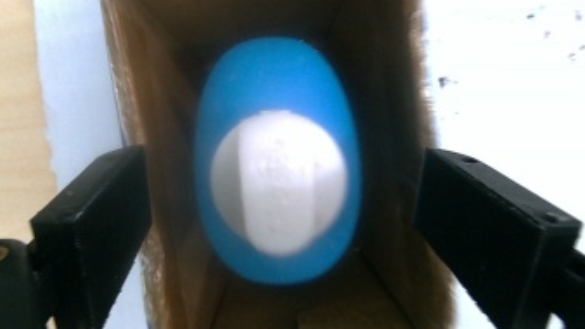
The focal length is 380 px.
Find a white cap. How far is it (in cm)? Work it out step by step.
Position in the image: (277, 168)
Edges: (230, 131), (326, 228)
Apparent size = sqrt((326 - 230)^2 + (228 - 131)^2) = 136 px
True size ≈ 3.2 cm
Depth = focal length * true size / apparent size = 380 * 3.2 / 136 = 8.9 cm
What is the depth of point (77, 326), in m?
0.07
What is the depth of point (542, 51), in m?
0.27
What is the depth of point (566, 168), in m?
0.26
